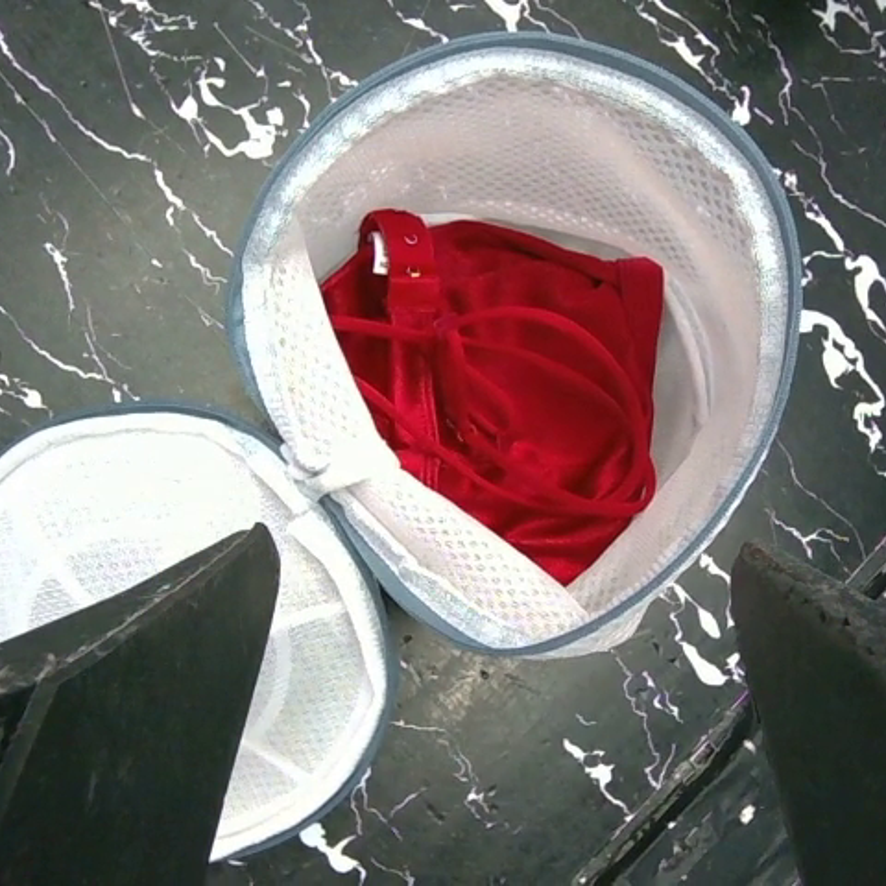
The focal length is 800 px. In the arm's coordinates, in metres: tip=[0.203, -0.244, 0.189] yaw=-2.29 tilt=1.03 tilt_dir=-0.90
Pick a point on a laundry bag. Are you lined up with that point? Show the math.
Laundry bag: pixel (532, 133)
Going straight down, the gripper lands at: (429, 552)
Gap right in the picture ~ 0.026 m
Gap up in the picture ~ 0.119 m
Picture right, in the arm's axes = (cos(yaw), sin(yaw)) = (cos(-2.29), sin(-2.29)) = (-0.659, -0.752)
Picture up, in the arm's axes = (-sin(yaw), cos(yaw)) = (0.752, -0.659)
Move = gap right * picture right + gap up * picture up = 0.026 * (-0.659, -0.752) + 0.119 * (0.752, -0.659) = (0.072, -0.098) m
New position = tip + move = (0.203, -0.244) + (0.072, -0.098) = (0.275, -0.342) m
Length of the move = sqrt(0.072**2 + (-0.098)**2) = 0.122 m
Lined up (within 0.02 m)? 0.122 >= 0.02, so no
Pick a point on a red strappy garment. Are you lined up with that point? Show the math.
Red strappy garment: pixel (493, 323)
Going straight down, the gripper lands at: (429, 552)
Gap right in the picture ~ 0.029 m
Gap up in the picture ~ 0.080 m
Picture right, in the arm's axes = (cos(yaw), sin(yaw)) = (cos(-2.29), sin(-2.29)) = (-0.659, -0.752)
Picture up, in the arm's axes = (-sin(yaw), cos(yaw)) = (0.752, -0.659)
Move = gap right * picture right + gap up * picture up = 0.029 * (-0.659, -0.752) + 0.080 * (0.752, -0.659) = (0.041, -0.075) m
New position = tip + move = (0.203, -0.244) + (0.041, -0.075) = (0.244, -0.319) m
Length of the move = sqrt(0.041**2 + (-0.075)**2) = 0.085 m
Lined up (within 0.02 m)? 0.085 >= 0.02, so no
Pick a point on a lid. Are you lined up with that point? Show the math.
Lid: pixel (124, 488)
Going straight down, the gripper lands at: (429, 552)
Gap right in the picture ~ -0.086 m
Gap up in the picture ~ 0.019 m
Picture right, in the arm's axes = (cos(yaw), sin(yaw)) = (cos(-2.29), sin(-2.29)) = (-0.659, -0.752)
Picture up, in the arm's axes = (-sin(yaw), cos(yaw)) = (0.752, -0.659)
Move = gap right * picture right + gap up * picture up = -0.086 * (-0.659, -0.752) + 0.019 * (0.752, -0.659) = (0.071, 0.052) m
New position = tip + move = (0.203, -0.244) + (0.071, 0.052) = (0.274, -0.192) m
Length of the move = sqrt(0.071**2 + 0.052**2) = 0.088 m
Lined up (within 0.02 m)? 0.088 >= 0.02, so no
